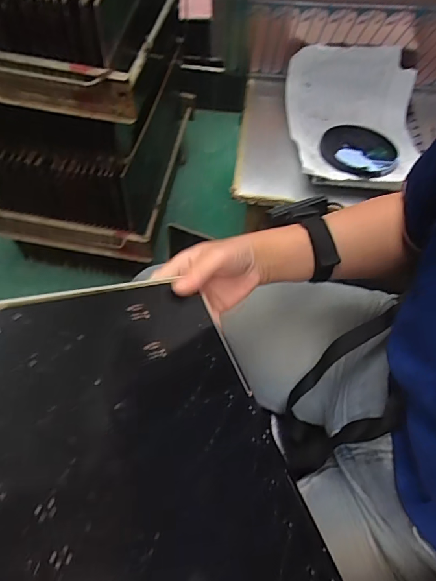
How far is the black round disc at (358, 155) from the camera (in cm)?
69.1
